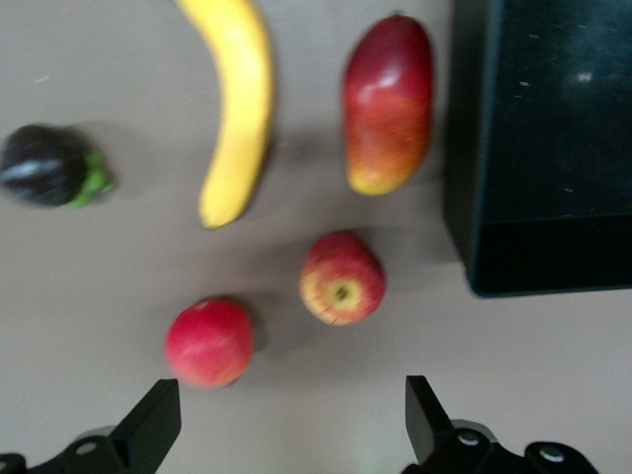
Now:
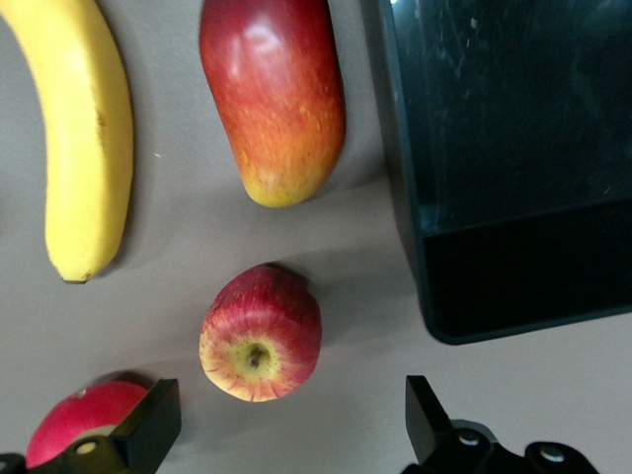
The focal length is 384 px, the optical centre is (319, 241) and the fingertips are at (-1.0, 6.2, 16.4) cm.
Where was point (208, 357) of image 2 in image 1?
[312, 291]
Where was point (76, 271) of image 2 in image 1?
[215, 222]
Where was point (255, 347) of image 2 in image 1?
[341, 287]
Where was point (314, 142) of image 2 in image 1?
[410, 159]
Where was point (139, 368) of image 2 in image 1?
[236, 293]
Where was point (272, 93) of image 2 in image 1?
[391, 127]
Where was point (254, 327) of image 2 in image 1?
[347, 274]
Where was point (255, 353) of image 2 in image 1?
[342, 291]
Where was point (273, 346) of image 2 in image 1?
[356, 288]
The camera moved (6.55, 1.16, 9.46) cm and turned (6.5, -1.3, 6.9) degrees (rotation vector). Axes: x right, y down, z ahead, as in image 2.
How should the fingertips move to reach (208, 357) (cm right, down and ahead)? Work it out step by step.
In image 1: (312, 291)
Lens distortion: small
With the camera's turn undone = (312, 291) rotated by (-6.5, 1.3, -6.9) degrees = (329, 336)
Shift in x = 329 - 208 = 121 px
Pixels from centre = 329 - 319 = 10 px
Depth = (focal length * move right - pixels from centre * move ahead) / shift = (384 * 6.55 - 10 * 9.46) / 121 = (2515.2 - 94.6) / 121 = 2420.6 / 121 = 20.0 cm
Right of the camera = (x - centre x) * depth / focal length = (208 - 319) * 20.0 / 384 = -5.8 cm
Down from the camera = (y - centre y) * depth / focal length = (357 - 241) * 20.0 / 384 = 6.0 cm
From the fingertips = (right, down, depth) - fingertips = (-5.8, 6.0, 20.0) - (-1.0, 6.2, 16.4) = (-4.8, -0.2, 3.6) cm
Between the fingers? no
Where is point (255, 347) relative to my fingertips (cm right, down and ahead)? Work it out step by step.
In image 1: (341, 287)
Lens distortion: small
With the camera's turn undone = (341, 287) rotated by (-6.5, 1.3, -6.9) degrees = (358, 328)
Shift in x = 358 - 255 = 103 px
Pixels from centre = 358 - 319 = 39 px
Depth = (focal length * move right - pixels from centre * move ahead) / shift = (384 * 6.55 - 39 * 9.46) / 103 = (2515.2 - 368.94) / 103 = 2146.26 / 103 = 20.8 cm
Right of the camera = (x - centre x) * depth / focal length = (255 - 319) * 20.8 / 384 = -3.5 cm
Down from the camera = (y - centre y) * depth / focal length = (347 - 241) * 20.8 / 384 = 5.7 cm
From the fingertips = (right, down, depth) - fingertips = (-3.5, 5.7, 20.8) - (-1.0, 6.2, 16.4) = (-2.5, -0.5, 4.4) cm
Between the fingers? no
